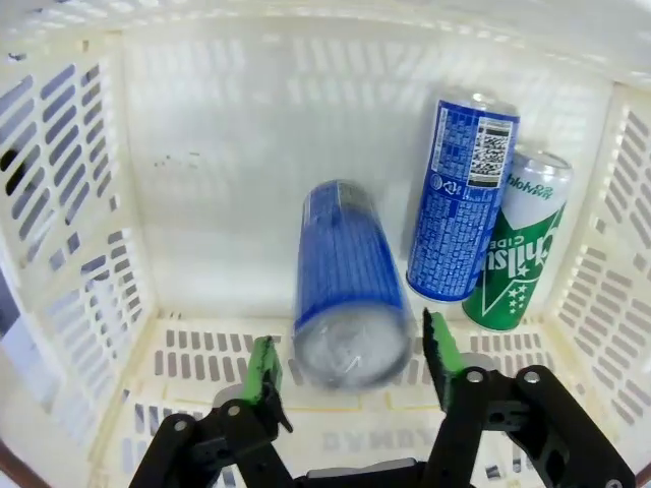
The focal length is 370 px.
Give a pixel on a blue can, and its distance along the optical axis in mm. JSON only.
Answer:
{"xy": [351, 289], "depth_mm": 145}

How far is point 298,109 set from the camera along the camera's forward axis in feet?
0.716

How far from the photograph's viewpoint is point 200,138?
226 mm

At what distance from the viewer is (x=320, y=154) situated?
23.4 cm

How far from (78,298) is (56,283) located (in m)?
0.025

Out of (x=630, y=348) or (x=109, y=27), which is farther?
(x=630, y=348)

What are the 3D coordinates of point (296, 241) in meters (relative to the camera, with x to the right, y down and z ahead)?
(-0.021, -0.006, 0.269)

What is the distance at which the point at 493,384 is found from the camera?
0.097 meters

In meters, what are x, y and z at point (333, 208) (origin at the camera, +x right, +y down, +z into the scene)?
(0.004, -0.023, 0.210)

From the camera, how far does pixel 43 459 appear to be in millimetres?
125

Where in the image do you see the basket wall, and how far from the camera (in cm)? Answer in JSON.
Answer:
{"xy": [203, 154], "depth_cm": 23.2}

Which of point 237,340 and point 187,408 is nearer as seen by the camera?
point 187,408

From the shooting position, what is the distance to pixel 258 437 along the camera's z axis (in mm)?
87

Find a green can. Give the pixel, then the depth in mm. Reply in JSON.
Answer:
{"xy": [520, 254], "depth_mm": 225}

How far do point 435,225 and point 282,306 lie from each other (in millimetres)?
145

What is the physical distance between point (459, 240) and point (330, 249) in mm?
92

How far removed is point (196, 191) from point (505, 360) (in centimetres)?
27.8

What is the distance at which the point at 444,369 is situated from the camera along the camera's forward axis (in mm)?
111

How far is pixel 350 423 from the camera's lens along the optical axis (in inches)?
8.99

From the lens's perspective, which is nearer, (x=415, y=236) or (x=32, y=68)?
(x=32, y=68)
